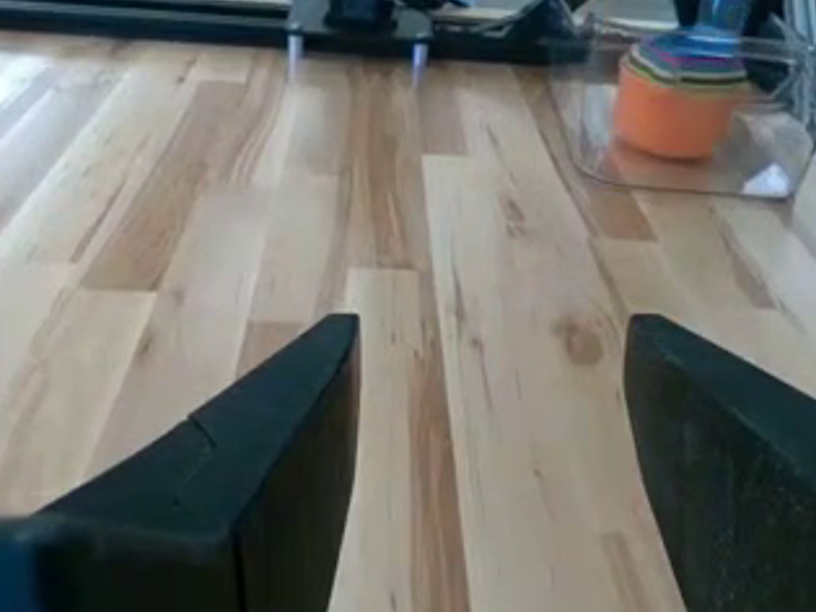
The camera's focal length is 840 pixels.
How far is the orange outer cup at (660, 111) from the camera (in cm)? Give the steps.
Actual size ~ 6.9 cm
Endpoints: (617, 102), (726, 126)
Size in the image = sqrt((726 - 617)**2 + (126 - 102)**2) = 112 px
Distance = focal length * actual size / size in the image = 840 * 6.9 / 112 = 51.8 cm
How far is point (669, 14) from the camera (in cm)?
70.4
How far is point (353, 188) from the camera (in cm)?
51.4
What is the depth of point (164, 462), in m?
0.066
